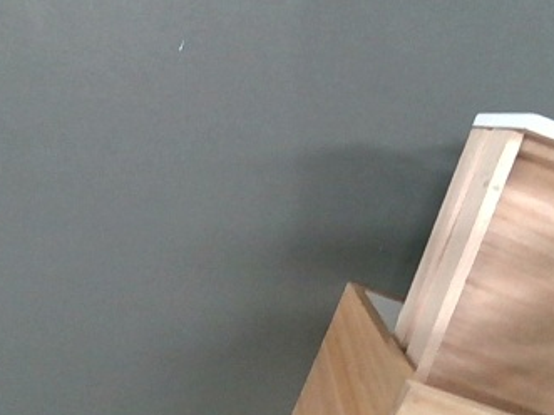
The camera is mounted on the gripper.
1. Length of the straight line joining pixel <295, 173> and pixel <57, 320>? Measure in inches.
10.2
2. Depth of pixel <99, 399> from the viewer? Measure in inches.
23.8
3. Let me know whether pixel <370, 61> is farther from the camera than 36 inches. Write 1 for yes and 0 for no.
0
4. Determine the distance from pixel <99, 399> to pixel <533, 7>. Measure in inches.
20.4
5. What depth would a depth sensor at the camera report for pixel <491, 368>? Measure in inches.
19.2
